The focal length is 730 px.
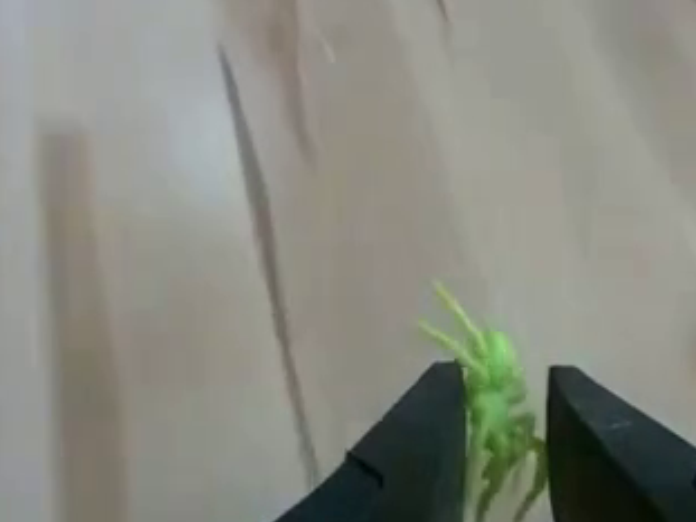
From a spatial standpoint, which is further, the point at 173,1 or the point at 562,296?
the point at 173,1

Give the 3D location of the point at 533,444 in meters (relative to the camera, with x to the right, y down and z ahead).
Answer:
(0.032, 0.031, 0.120)

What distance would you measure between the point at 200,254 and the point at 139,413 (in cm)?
3.4

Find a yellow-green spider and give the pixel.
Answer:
[493,402]

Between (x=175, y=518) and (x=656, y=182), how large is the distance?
0.387 ft

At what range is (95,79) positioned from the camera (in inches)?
7.14

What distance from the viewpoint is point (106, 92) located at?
0.587 ft

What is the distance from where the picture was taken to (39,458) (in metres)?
0.14

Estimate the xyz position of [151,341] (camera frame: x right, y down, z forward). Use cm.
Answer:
(-3.8, 1.6, 14.8)

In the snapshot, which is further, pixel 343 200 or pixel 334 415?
pixel 343 200

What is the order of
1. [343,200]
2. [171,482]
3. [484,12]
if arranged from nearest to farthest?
[171,482] → [343,200] → [484,12]

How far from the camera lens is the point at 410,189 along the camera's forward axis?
0.16 m

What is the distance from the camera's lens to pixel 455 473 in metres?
0.08

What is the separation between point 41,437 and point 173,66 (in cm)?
8.9

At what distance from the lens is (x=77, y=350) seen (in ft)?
0.49

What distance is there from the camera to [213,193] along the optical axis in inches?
6.42

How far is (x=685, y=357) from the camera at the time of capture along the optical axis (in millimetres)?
134
